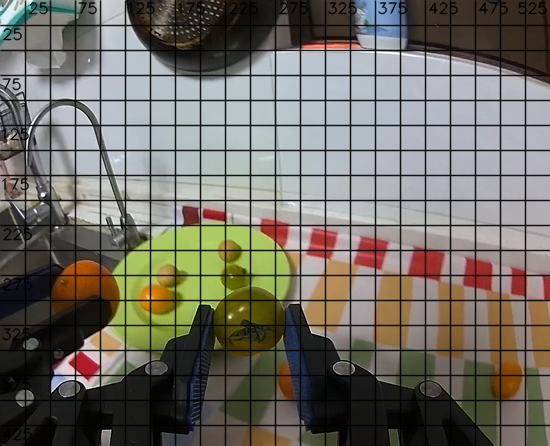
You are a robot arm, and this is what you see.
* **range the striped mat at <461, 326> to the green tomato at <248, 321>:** 266 mm
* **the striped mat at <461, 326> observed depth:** 254 mm
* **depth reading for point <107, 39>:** 350 mm
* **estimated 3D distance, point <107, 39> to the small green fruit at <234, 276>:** 421 mm
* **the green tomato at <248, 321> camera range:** 106 mm
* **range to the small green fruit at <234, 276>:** 311 mm
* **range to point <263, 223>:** 406 mm
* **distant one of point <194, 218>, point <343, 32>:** Point <194, 218>
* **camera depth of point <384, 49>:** 267 mm
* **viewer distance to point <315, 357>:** 84 mm
